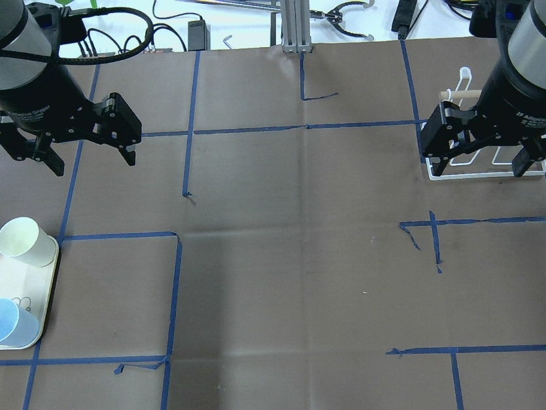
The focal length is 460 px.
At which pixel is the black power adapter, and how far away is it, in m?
(199, 31), 1.216 m
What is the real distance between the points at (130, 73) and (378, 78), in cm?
58.1
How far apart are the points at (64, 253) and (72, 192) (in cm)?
13.8
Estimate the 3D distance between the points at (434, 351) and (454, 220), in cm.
25.6
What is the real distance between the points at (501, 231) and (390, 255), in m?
0.217
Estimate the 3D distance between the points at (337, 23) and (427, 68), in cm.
31.8
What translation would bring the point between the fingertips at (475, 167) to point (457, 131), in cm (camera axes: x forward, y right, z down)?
-5.6, -4.1, -2.9
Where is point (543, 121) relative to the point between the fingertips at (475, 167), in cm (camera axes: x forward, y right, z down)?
-14.2, 0.0, -1.8
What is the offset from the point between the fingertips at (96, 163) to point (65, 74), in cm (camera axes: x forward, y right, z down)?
-13.5, 2.8, -6.5
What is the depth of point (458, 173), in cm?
91.0
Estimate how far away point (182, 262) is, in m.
0.869
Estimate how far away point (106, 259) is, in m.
0.882
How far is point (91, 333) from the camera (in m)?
0.824
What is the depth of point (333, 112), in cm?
99.5
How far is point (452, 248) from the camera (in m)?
0.853
